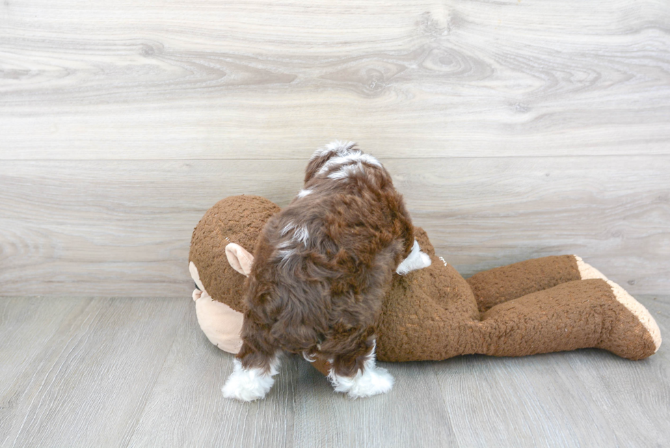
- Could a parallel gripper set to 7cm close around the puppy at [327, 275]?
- no
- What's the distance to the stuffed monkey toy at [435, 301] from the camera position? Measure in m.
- about 0.753m
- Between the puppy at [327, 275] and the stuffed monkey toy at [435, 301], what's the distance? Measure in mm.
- about 198mm
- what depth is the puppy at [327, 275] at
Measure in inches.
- about 24.2in
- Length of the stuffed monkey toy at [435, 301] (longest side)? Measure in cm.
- about 59.5cm
